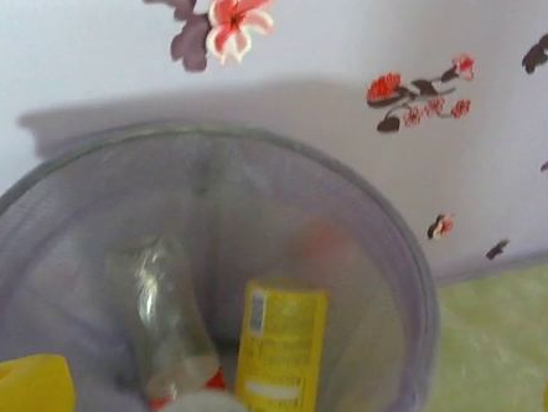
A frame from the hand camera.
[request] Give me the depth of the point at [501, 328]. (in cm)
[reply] 61
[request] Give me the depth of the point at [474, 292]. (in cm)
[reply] 64
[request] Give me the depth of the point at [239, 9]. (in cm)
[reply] 33
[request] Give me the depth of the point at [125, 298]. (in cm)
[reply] 37
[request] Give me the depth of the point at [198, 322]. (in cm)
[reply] 40
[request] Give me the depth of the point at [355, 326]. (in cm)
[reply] 36
